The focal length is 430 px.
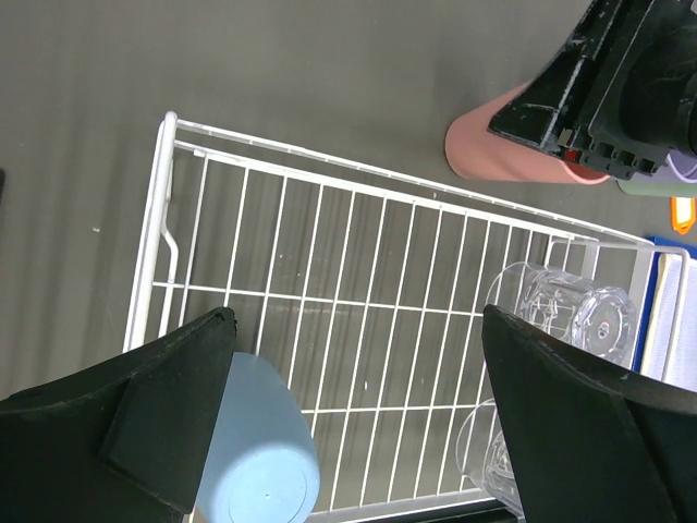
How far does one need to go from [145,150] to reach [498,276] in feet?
1.09

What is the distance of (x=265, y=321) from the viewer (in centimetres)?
33.9

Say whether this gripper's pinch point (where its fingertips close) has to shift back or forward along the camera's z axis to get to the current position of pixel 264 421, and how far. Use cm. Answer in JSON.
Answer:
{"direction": "forward", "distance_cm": 5.8}

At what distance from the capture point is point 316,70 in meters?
0.34

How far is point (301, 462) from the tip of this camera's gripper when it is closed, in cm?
9.6

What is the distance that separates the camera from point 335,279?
1.186 feet

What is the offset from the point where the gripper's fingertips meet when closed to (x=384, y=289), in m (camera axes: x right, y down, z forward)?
(0.027, 0.005, 0.233)

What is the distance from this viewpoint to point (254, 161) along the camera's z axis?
0.28m

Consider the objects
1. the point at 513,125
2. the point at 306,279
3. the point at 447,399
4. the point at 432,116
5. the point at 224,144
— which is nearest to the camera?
the point at 513,125

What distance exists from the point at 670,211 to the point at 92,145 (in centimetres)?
65.0

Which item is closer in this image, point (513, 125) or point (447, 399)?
point (513, 125)

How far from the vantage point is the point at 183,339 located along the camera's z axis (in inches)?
4.40

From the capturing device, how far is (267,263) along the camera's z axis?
336 millimetres

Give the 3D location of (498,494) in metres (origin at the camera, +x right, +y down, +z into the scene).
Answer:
(0.119, 0.191, 0.348)

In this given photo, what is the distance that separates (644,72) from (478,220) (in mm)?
219

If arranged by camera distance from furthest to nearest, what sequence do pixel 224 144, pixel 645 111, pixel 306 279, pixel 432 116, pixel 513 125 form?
pixel 432 116 → pixel 306 279 → pixel 224 144 → pixel 513 125 → pixel 645 111

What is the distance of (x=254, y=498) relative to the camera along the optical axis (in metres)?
0.19

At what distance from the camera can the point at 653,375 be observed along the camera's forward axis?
0.55 metres

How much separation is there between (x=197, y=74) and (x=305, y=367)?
240 millimetres

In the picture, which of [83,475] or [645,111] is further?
[645,111]

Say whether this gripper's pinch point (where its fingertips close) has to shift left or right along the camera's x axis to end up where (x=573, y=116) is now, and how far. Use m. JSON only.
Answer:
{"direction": "right", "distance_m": 0.124}

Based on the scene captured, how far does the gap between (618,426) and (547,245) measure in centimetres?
42.9

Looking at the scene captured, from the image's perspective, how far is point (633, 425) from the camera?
2.56 inches

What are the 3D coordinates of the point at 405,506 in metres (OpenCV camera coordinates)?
(0.045, 0.210, 0.364)

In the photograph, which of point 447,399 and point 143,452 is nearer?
point 143,452

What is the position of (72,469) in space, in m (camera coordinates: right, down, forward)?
(-0.045, 0.033, 0.068)

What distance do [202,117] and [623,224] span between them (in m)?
0.49
